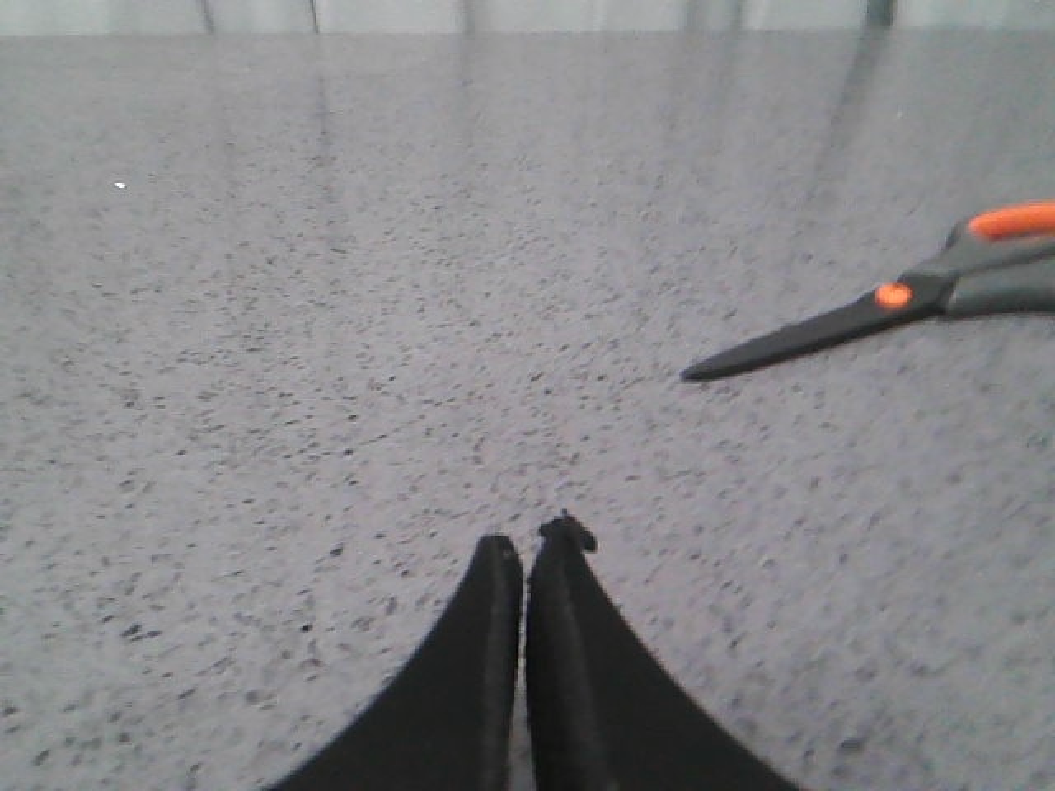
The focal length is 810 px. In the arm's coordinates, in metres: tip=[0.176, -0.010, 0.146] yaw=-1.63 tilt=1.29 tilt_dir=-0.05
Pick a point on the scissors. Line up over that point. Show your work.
Scissors: pixel (994, 267)
Spot straight below the gripper: (524, 746)
Error right in the image ≈ 0.157 m
Error up in the image ≈ 0.167 m
Image right, in the arm's axes = (cos(yaw), sin(yaw)) = (cos(-1.63), sin(-1.63)) = (-0.059, -0.998)
Image up, in the arm's axes = (-sin(yaw), cos(yaw)) = (0.998, -0.059)
Move = error right × image right + error up × image up = 0.157 × (-0.059, -0.998) + 0.167 × (0.998, -0.059) = (0.157, -0.167) m
New position = tip + move = (0.176, -0.010) + (0.157, -0.167) = (0.333, -0.177) m
Length of the move = √(0.157² + (-0.167)²) = 0.229 m
Lined up already (within 0.02 m)? 0.229 ≥ 0.02, so no
